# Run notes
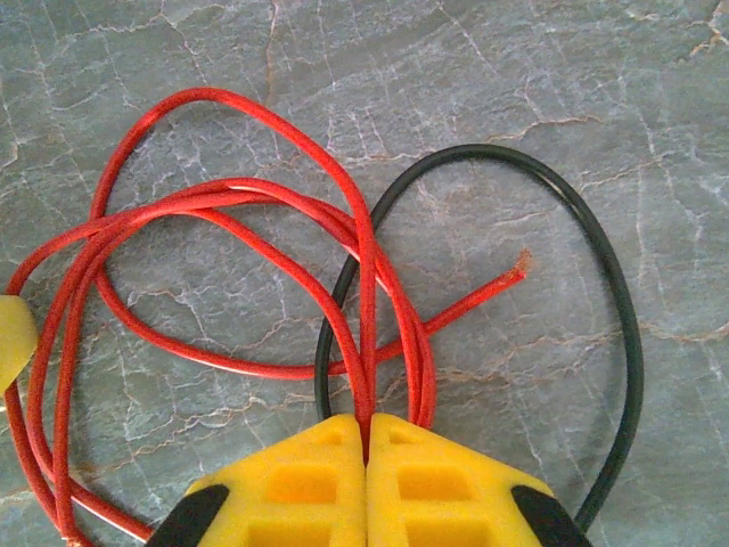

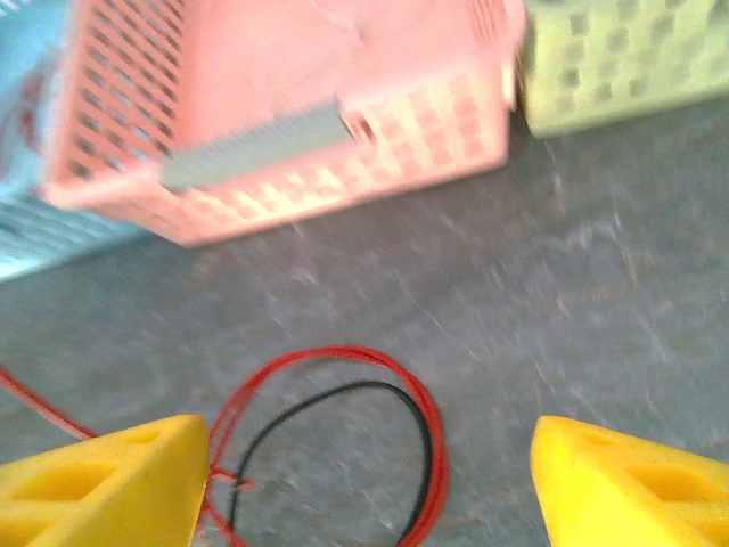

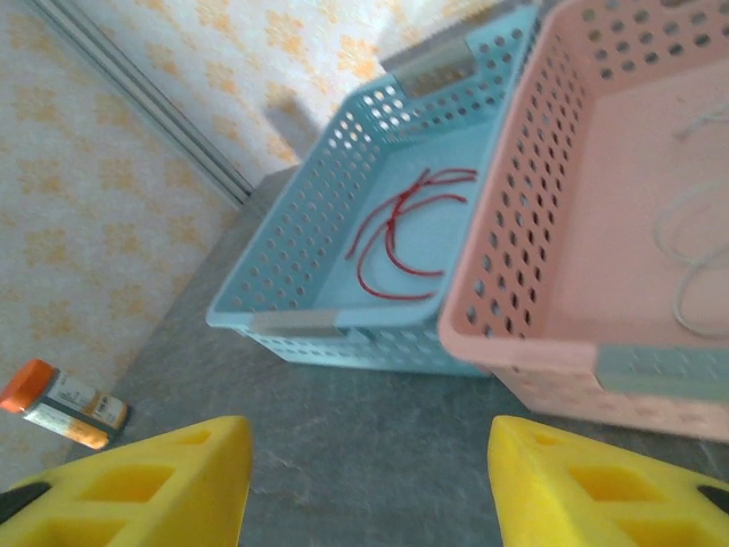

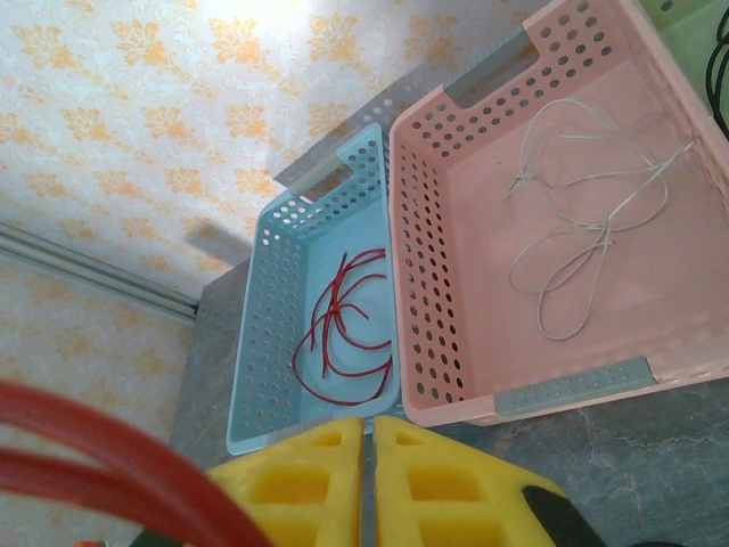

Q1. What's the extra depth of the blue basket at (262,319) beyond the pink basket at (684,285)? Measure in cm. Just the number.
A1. 22.1

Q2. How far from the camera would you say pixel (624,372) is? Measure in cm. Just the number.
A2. 20.6

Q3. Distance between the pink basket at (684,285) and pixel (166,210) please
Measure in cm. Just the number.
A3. 61.4

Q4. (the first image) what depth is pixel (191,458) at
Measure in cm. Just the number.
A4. 11.6

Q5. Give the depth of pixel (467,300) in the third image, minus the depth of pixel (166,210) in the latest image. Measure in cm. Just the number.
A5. -43.8

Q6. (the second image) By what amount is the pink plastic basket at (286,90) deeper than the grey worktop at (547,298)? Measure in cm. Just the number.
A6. 8.5

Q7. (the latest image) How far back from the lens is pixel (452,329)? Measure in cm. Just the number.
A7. 36.5

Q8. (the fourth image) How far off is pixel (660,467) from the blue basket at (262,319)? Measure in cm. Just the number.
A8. 37.9

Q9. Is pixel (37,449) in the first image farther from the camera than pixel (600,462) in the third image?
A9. Yes

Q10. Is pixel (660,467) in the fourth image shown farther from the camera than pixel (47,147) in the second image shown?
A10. Yes

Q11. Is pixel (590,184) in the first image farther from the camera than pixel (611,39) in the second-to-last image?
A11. No

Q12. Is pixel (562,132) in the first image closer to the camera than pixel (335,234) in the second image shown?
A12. Yes

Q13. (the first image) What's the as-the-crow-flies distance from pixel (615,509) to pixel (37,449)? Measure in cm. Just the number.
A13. 14.8

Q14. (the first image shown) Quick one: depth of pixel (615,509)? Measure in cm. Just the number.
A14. 9.9

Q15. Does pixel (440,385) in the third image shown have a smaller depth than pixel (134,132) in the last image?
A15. Yes

